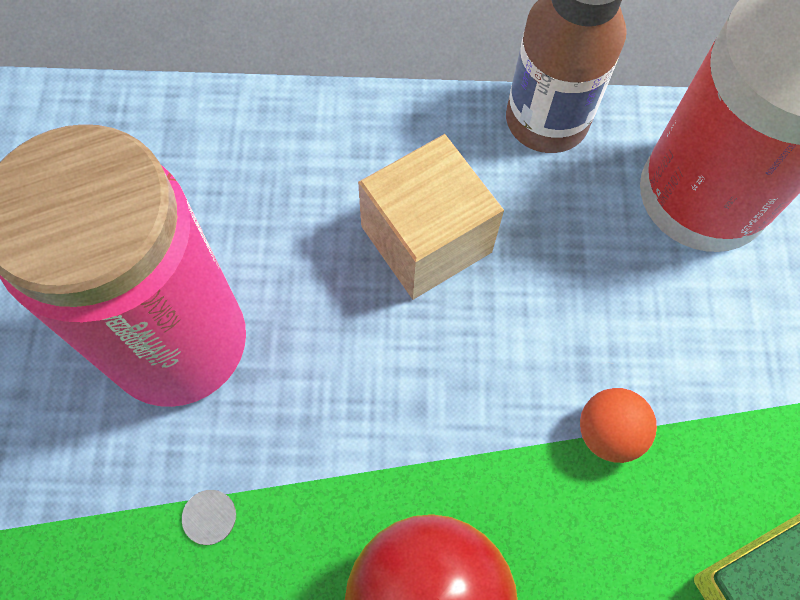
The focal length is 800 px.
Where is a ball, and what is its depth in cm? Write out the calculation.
Location: (618, 425)
Edges: (580, 425), (656, 425)
Apparent span = 656 − 580 = 76 px
Real span ≈ 3.2 cm
Distance from the camera = focal length × real span / apparent span = 800 × 3.2 / 76 = 33.7 cm
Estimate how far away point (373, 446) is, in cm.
36.4
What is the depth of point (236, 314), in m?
0.354
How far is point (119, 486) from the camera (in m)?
0.356
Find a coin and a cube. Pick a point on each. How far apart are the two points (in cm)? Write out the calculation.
Coin: at (208, 517), depth ≈ 35.0 cm
Cube: at (429, 215), depth ≈ 35.4 cm
Offset in the image plane ≈ 16.5 cm
Depth offset = 35.4 − 35.0 = 0.4 cm
Total distance = √(offset in the image plane² + depth offset²) = √(16.5² + 0.4²) = 16.5 cm
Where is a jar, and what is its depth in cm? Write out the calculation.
Location: (117, 263)
Edges: (30, 310), (200, 227)
Apparent span = √((200 − 30)² + (310 − 227)²) = 189 px
Real span ≈ 6.1 cm
Distance from the camera = focal length × real span / apparent span = 800 × 6.1 / 189 = 25.8 cm
